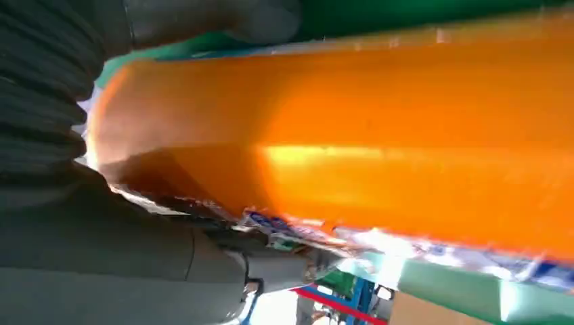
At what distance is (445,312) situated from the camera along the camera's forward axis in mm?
675

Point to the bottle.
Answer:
[379, 135]
